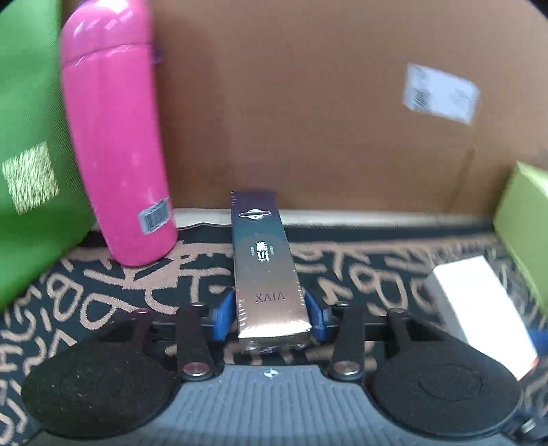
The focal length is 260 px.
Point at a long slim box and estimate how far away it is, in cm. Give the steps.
Location: (264, 268)
Opposite edges: (233, 273), (295, 266)
Apparent span = √((295 − 233)² + (273 − 266)²) = 62 px
Real span ≈ 3.8 cm
Depth = focal length × real span ÷ apparent span = 260 × 3.8 ÷ 62 = 15.9 cm
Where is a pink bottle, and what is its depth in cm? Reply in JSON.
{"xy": [116, 137], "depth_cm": 12.5}
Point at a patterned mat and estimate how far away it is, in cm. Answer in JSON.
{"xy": [103, 302], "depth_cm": 15.0}
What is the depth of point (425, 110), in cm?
17.2
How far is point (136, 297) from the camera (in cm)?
15.7
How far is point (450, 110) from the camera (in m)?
0.169
